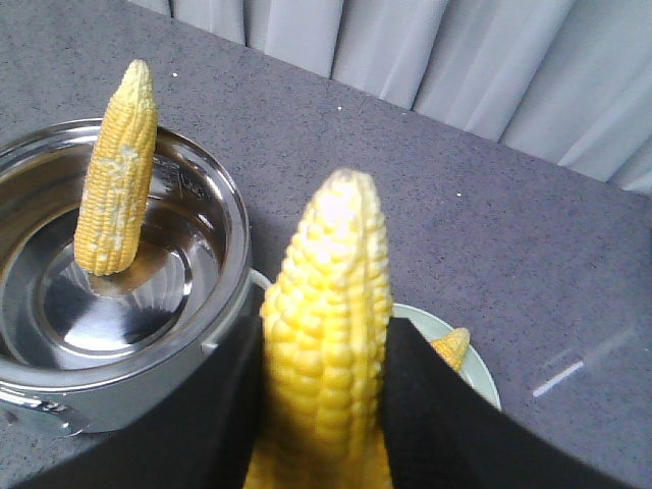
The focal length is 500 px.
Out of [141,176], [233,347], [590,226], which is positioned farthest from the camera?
[590,226]

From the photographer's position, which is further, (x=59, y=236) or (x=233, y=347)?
(x=59, y=236)

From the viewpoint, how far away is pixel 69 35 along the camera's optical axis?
69.2cm

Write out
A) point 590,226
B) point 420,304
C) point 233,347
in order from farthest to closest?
1. point 590,226
2. point 420,304
3. point 233,347

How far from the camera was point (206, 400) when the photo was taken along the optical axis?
0.079m

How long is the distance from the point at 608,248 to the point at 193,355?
478mm

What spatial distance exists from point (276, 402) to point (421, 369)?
0.031 m

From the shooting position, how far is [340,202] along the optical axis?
0.359 feet

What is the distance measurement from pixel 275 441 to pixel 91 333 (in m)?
0.382

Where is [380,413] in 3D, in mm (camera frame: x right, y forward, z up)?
(10, 94, -34)

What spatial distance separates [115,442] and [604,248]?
619 mm

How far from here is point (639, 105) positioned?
1.819ft

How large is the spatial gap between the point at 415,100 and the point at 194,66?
300mm

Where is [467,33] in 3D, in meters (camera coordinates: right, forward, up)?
(0.165, 0.585, 0.227)

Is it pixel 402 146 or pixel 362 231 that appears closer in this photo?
pixel 362 231

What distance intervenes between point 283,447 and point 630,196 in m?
0.655

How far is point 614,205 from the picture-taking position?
2.021 feet

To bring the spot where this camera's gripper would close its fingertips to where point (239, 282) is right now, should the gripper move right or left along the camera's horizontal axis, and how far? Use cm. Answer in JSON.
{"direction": "left", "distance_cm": 6.3}

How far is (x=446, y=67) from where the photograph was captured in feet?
2.056

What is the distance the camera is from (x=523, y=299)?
53.3 cm

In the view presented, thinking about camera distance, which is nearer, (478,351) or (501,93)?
(478,351)

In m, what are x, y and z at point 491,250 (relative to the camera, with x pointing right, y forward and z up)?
(0.186, 0.563, -0.023)

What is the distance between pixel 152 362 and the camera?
0.334 metres

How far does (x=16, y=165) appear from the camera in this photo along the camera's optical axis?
432mm

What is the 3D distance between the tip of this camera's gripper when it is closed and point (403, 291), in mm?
412

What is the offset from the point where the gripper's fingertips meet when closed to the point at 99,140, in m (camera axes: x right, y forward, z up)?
(-0.179, 0.284, 0.101)

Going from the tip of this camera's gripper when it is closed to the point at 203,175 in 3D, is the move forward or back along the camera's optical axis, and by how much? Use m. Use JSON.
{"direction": "forward", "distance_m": 0.309}
